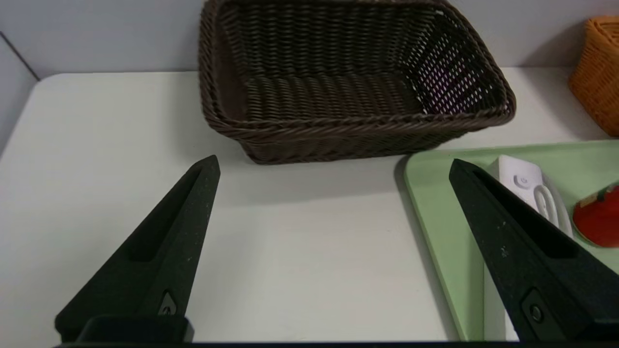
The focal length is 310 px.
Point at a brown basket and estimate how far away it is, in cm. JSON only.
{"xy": [347, 87], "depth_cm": 41.9}
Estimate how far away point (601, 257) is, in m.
0.327
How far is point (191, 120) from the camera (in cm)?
37.9
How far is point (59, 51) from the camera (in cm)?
38.0
